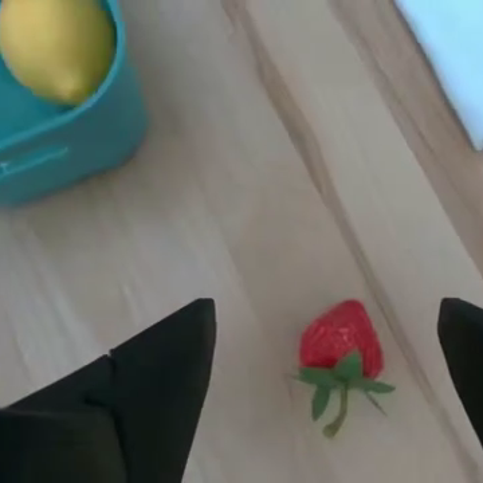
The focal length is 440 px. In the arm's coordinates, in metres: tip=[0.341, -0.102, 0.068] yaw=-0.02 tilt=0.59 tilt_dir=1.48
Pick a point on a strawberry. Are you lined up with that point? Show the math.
Strawberry: pixel (340, 346)
Spot straight below the gripper: (314, 330)
Gap right in the picture ~ 0.008 m
Gap up in the picture ~ -0.006 m
Picture right, in the arm's axes = (cos(yaw), sin(yaw)) = (cos(-0.02), sin(-0.02)) = (1.000, -0.020)
Picture up, in the arm's axes = (-sin(yaw), cos(yaw)) = (0.020, 1.000)
Move = gap right * picture right + gap up * picture up = 0.008 * (1.000, -0.020) + (-0.006) * (0.020, 1.000) = (0.008, -0.006) m
Target = tip + move = (0.341, -0.102) + (0.008, -0.006) = (0.349, -0.108) m
Distance to move = sqrt(0.008**2 + (-0.006)**2) = 0.010 m
Lined up (within 0.02 m)? 0.010 < 0.02, so yes
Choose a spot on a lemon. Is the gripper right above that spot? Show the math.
Lemon: pixel (54, 32)
Spot straight below the gripper: (314, 330)
Gap right in the picture ~ -0.094 m
Gap up in the picture ~ 0.105 m
Picture right, in the arm's axes = (cos(yaw), sin(yaw)) = (cos(-0.02), sin(-0.02)) = (1.000, -0.020)
Picture up, in the arm's axes = (-sin(yaw), cos(yaw)) = (0.020, 1.000)
Move = gap right * picture right + gap up * picture up = -0.094 * (1.000, -0.020) + 0.105 * (0.020, 1.000) = (-0.092, 0.107) m
Target = tip + move = (0.341, -0.102) + (-0.092, 0.107) = (0.249, 0.005) m
Distance to move = sqrt((-0.092)**2 + 0.107**2) = 0.141 m
Lined up (within 0.02 m)? 0.141 >= 0.02, so no
